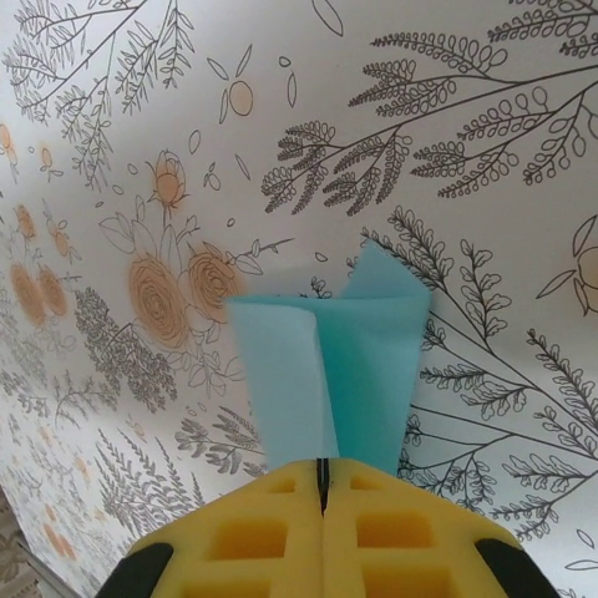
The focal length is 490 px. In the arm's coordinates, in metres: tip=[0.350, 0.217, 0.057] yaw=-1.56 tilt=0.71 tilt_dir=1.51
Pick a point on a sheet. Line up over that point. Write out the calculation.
Sheet: pixel (338, 361)
Spot straight below the gripper: (433, 385)
Error right in the picture ≈ -0.028 m
Error up in the picture ≈ -0.002 m
Picture right, in the arm's axes = (cos(yaw), sin(yaw)) = (cos(-1.56), sin(-1.56)) = (0.011, -1.000)
Picture up, in the arm's axes = (-sin(yaw), cos(yaw)) = (1.000, 0.011)
Move = error right × picture right + error up × picture up = -0.028 × (0.011, -1.000) + (-0.002) × (1.000, 0.011) = (-0.002, 0.028) m
Goal = tip + move = (0.350, 0.217) + (-0.002, 0.028) = (0.348, 0.245) m
Length of the move = √((-0.002)² + 0.028²) = 0.028 m
Lined up to begin with (within 0.02 m)? 0.028 ≥ 0.02, so no
